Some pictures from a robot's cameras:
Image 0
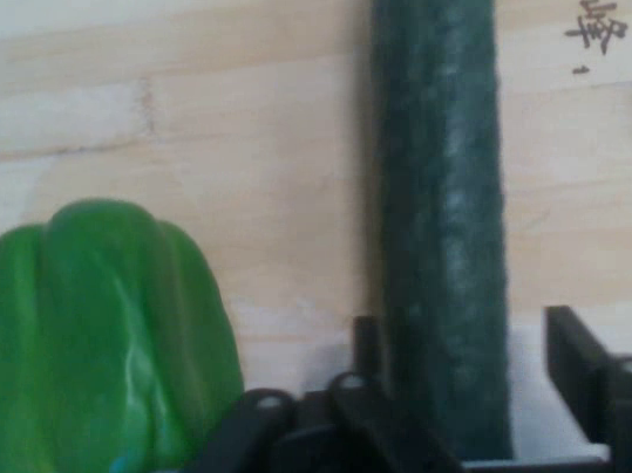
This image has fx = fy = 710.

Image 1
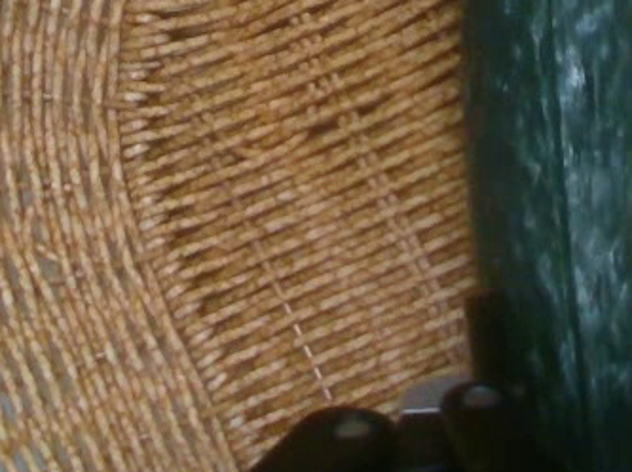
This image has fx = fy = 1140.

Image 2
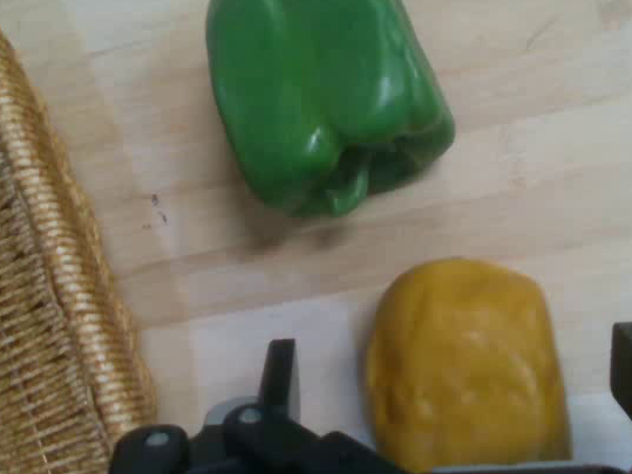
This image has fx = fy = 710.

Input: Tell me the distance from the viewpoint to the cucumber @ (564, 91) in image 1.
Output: 172 millimetres
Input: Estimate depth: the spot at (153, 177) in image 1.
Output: 271 millimetres
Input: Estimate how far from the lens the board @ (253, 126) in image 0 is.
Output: 246 millimetres
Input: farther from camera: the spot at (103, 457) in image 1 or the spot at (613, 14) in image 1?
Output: The spot at (103, 457) in image 1
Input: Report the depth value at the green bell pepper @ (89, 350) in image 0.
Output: 181 millimetres
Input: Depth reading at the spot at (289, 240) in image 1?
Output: 259 millimetres
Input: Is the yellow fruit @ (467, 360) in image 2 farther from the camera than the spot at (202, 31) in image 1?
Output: No
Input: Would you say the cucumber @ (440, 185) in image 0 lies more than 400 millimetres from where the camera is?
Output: No
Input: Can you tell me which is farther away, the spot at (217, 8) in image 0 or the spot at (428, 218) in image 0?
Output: The spot at (217, 8) in image 0
